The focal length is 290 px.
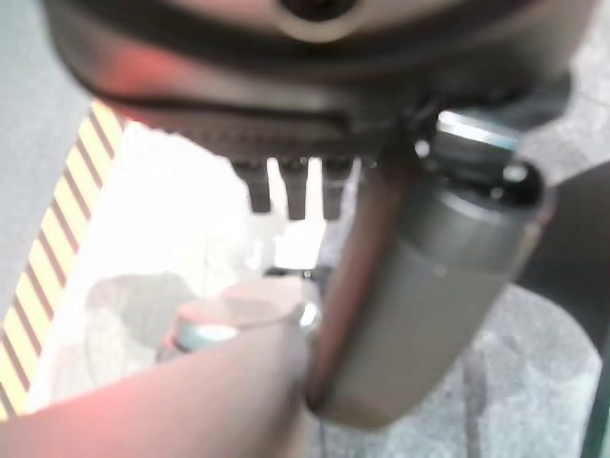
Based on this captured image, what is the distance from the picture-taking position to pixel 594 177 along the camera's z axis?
26.8cm

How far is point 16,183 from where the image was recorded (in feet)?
1.51

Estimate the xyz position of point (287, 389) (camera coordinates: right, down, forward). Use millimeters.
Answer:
(-11, 54, 104)

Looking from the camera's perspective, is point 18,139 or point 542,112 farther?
point 18,139

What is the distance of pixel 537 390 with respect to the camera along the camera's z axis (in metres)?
0.51

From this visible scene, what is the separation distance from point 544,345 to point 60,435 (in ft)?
2.21

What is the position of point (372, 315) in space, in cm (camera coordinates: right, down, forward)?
(1.1, 1.5, 5.9)

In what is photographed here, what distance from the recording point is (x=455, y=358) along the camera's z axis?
62mm

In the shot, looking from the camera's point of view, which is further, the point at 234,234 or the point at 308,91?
the point at 234,234

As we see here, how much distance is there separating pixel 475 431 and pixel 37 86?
0.95 m

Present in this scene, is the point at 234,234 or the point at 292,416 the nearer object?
the point at 292,416

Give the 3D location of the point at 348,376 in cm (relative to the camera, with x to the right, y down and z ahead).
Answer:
(0.7, 3.3, 7.0)

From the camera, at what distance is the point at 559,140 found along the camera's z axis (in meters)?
0.59

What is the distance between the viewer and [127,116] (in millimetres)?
61

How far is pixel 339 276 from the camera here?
72mm

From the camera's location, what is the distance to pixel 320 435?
0.46 meters

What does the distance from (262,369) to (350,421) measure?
0.04m

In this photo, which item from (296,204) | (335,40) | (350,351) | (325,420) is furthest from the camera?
(296,204)

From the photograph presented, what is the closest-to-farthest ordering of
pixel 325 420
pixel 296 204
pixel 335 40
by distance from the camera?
pixel 335 40
pixel 325 420
pixel 296 204

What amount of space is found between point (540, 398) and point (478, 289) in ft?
2.13

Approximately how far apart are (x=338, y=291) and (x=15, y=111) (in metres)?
0.69

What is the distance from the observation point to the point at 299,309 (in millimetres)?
213

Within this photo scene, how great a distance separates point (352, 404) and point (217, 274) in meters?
0.44
